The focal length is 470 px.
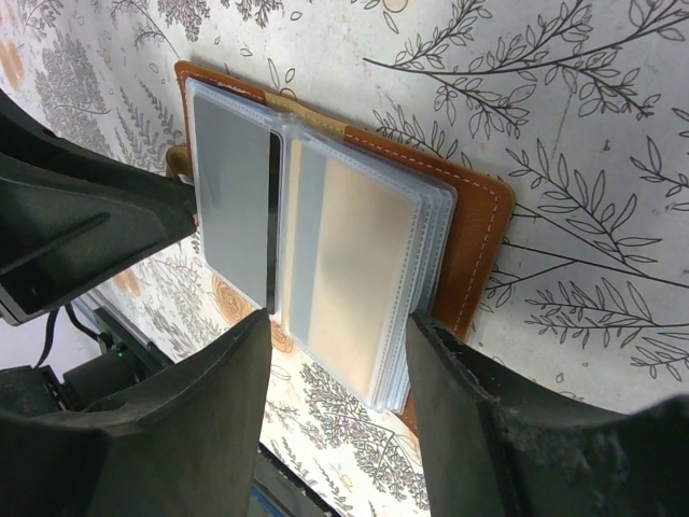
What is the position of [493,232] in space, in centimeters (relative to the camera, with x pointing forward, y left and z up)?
(12.7, -4.1, 0.7)

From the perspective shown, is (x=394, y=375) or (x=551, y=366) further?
(x=394, y=375)

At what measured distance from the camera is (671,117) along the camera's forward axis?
0.300 ft

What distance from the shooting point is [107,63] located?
269 millimetres

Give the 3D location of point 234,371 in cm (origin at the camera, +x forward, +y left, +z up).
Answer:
(9.8, 2.4, -2.4)

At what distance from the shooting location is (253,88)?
179 mm

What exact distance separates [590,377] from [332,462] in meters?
0.167

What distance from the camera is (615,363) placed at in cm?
11.8

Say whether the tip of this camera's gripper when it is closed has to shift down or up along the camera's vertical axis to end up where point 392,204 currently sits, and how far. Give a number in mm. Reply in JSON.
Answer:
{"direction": "up", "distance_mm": 36}

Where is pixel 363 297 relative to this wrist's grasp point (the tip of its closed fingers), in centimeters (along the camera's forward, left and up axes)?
(1.1, -0.9, 0.7)

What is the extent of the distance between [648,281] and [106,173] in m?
0.222

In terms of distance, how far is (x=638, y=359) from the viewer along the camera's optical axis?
11.3cm

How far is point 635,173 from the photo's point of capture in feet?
0.326

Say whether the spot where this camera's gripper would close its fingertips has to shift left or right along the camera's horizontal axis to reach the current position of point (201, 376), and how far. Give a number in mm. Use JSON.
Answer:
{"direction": "left", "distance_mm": 25}

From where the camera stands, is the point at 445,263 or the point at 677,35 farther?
the point at 445,263

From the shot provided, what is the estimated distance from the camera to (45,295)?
0.200m

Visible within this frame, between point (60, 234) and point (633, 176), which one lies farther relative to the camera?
point (60, 234)

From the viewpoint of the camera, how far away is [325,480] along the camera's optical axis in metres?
0.266

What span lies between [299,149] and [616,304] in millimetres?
104

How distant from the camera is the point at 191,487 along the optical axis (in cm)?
7.1

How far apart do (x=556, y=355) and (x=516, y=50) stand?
81 millimetres

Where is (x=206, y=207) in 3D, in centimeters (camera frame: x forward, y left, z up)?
(21.8, 6.5, 2.4)

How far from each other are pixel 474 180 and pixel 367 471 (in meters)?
0.164

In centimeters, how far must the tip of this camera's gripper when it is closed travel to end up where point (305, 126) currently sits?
6.7

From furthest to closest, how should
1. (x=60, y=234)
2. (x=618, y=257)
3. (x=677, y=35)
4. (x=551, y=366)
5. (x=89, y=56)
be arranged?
(x=89, y=56)
(x=60, y=234)
(x=551, y=366)
(x=618, y=257)
(x=677, y=35)

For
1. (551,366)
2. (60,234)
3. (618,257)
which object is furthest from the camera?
(60,234)

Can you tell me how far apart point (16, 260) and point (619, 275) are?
0.704ft
